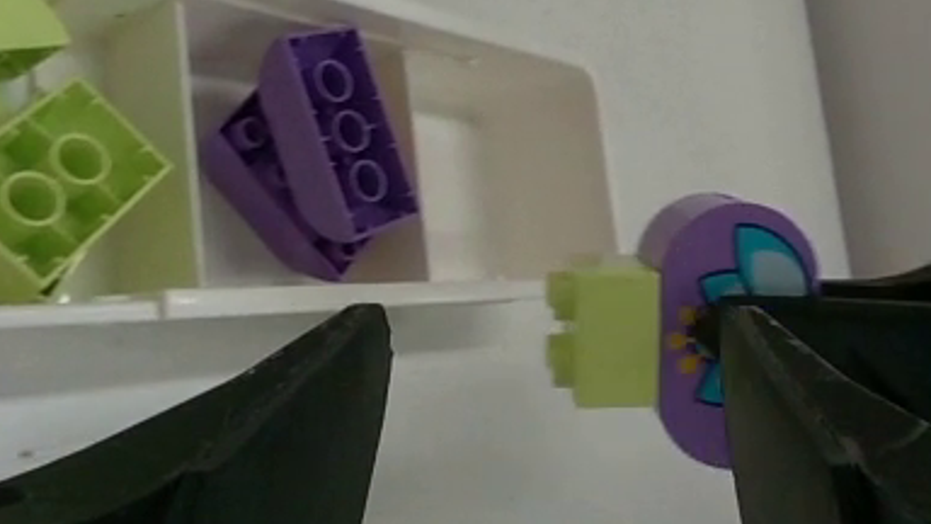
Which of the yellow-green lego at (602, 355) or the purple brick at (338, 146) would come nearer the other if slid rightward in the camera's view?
the purple brick
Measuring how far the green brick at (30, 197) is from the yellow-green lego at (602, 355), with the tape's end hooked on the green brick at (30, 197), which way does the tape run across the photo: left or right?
right
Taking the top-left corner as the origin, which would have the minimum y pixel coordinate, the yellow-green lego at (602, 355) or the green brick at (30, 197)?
the green brick
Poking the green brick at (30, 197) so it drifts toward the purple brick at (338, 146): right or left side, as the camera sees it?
left
